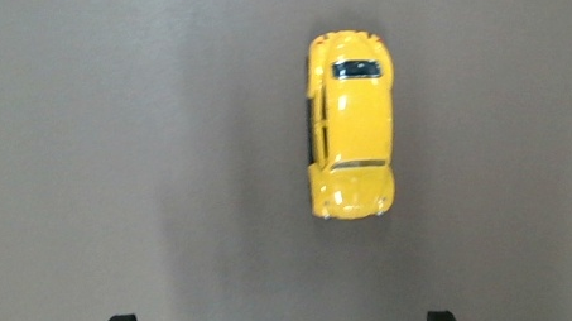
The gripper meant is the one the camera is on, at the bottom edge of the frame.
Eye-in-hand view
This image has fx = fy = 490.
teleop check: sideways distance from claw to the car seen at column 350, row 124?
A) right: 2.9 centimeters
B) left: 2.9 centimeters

A)

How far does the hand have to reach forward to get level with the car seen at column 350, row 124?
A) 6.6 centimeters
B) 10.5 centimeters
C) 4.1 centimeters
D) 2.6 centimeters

B)

